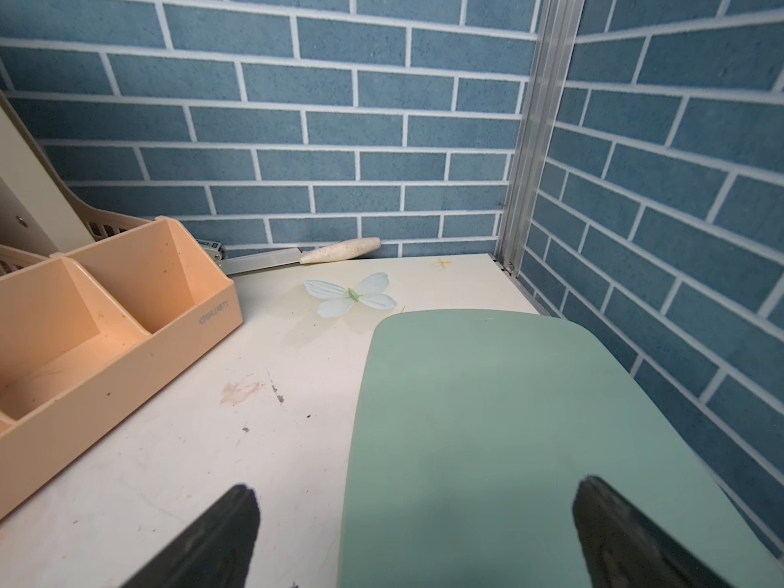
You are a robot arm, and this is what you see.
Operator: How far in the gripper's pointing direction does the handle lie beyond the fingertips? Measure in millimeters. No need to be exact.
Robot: Approx. 375 millimeters.
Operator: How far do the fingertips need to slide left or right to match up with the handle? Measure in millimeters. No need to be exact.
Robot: Left by 88 millimeters.
